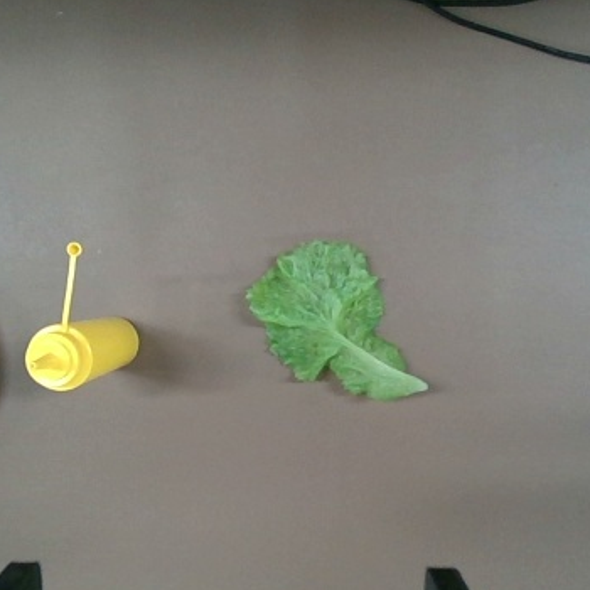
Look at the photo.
Which half of the photo should I crop off to keep the yellow squeeze bottle @ (83, 354), right or left?
right
If the photo is flipped horizontally, on which side of the yellow squeeze bottle @ (83, 354) would the green lettuce leaf @ (327, 326) appear: left or right?
left
